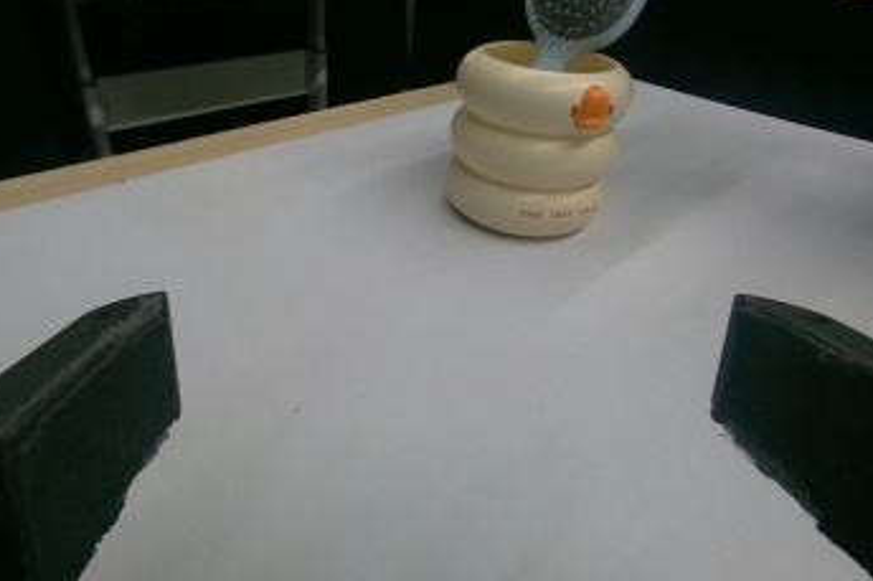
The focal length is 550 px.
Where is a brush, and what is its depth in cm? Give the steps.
Position in the image: (587, 3)
Edges: (529, 21), (633, 21)
Size in the image = 633 − 529 = 104 px
Actual size ≈ 5.9 cm
Distance = focal length × actual size / size in the image = 550 × 5.9 / 104 = 31.2 cm
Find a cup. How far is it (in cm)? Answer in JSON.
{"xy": [539, 150], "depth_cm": 30.6}
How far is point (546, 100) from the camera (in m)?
0.290
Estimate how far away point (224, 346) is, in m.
0.249
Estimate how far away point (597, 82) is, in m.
0.291
